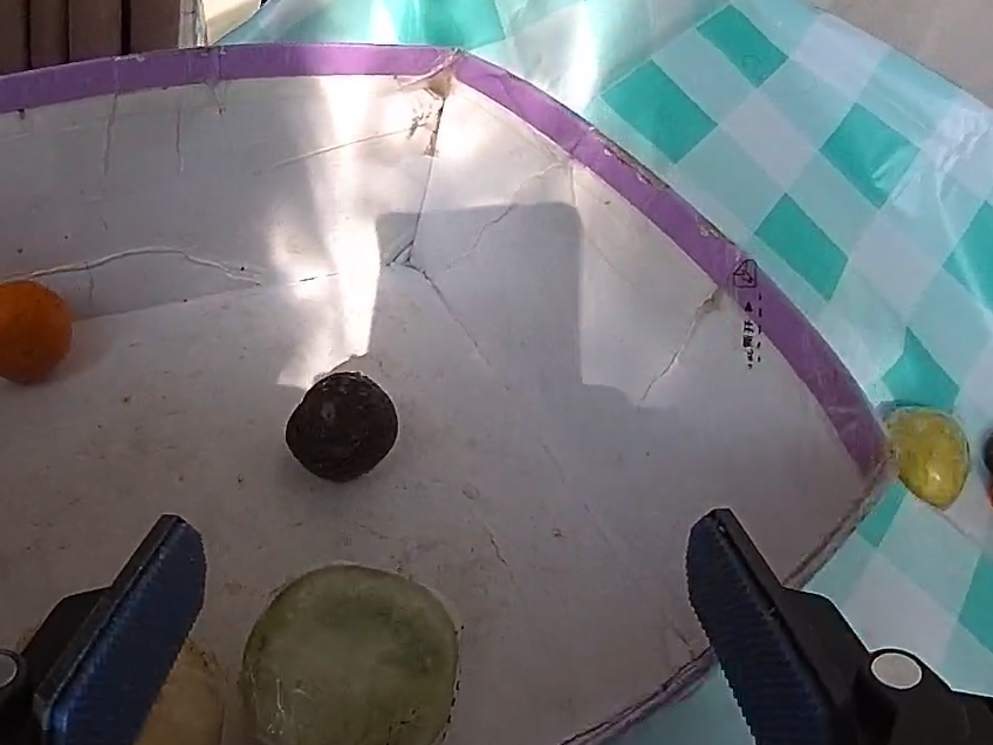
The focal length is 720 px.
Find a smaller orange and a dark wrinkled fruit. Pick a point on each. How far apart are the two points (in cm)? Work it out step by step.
Smaller orange: at (25, 328), depth ≈ 24.5 cm
Dark wrinkled fruit: at (343, 424), depth ≈ 25.3 cm
Offset in the image plane ≈ 13.2 cm
Depth offset = 25.3 − 24.5 = 0.8 cm
Distance = √(offset in the image plane² + depth offset²) = √(13.2² + 0.8²) = 13.2 cm
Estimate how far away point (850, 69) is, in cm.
42.0
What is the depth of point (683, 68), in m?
0.410
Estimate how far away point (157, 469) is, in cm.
24.9
